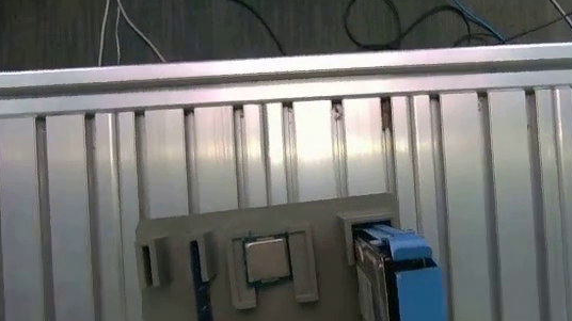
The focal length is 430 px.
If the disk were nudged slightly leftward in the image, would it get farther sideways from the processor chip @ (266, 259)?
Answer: no
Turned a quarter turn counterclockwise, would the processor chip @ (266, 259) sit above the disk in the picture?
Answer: no
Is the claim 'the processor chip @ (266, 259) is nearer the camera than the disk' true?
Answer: no
